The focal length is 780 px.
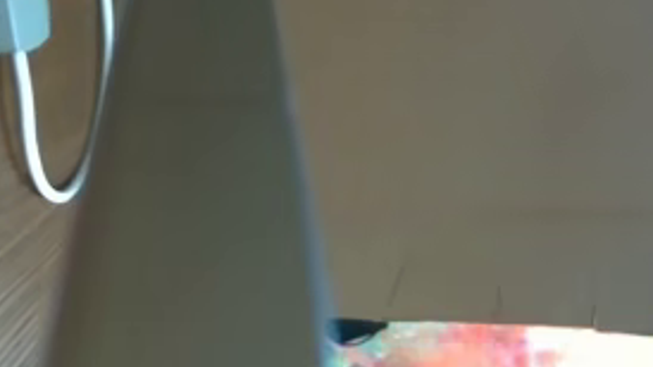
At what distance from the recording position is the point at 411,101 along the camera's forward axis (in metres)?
0.812

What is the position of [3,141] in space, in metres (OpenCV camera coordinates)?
(-0.184, -0.025, 0.420)

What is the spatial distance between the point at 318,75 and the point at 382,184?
0.442ft

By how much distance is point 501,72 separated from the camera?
79.4cm

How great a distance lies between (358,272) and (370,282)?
1.8 cm

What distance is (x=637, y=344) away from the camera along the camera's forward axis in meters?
2.399

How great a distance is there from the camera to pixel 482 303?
2.889 feet

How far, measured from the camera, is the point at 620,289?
862 millimetres

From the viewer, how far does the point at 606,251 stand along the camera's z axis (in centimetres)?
84.8

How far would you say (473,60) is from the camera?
0.793 m

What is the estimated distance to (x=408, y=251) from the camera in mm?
867

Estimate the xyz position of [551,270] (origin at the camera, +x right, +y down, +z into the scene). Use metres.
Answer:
(0.232, 0.094, 0.861)

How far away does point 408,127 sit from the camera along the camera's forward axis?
821 mm

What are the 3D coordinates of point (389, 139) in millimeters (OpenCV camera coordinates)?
(61, -44, 827)

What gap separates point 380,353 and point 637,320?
1.708 metres
